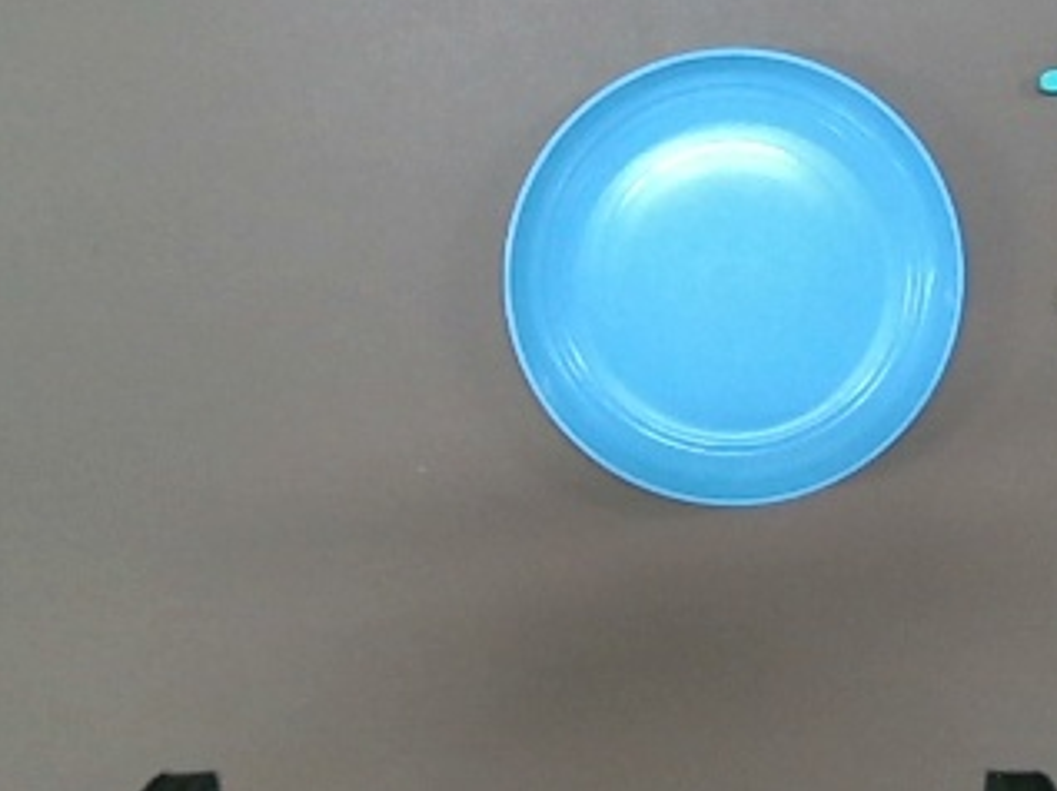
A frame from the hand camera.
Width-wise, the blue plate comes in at 19.7 centimetres.
